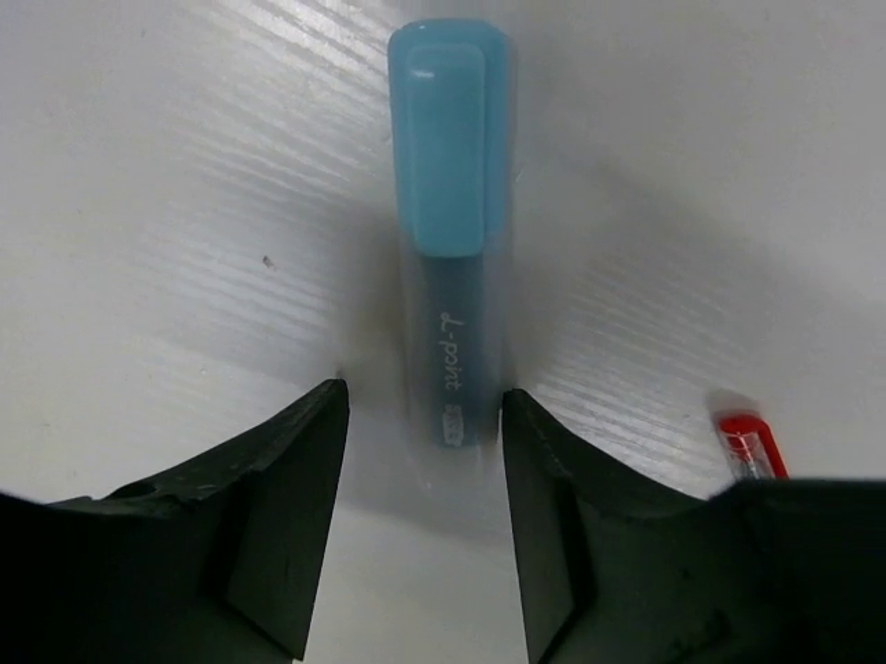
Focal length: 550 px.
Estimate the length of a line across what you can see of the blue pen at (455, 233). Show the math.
True span ≈ 2.5 cm
Edges: (402, 233), (507, 233)
Span in pixels = 507 - 402 = 105 px
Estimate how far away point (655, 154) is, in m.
0.12
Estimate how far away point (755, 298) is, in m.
0.14
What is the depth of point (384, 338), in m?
0.15
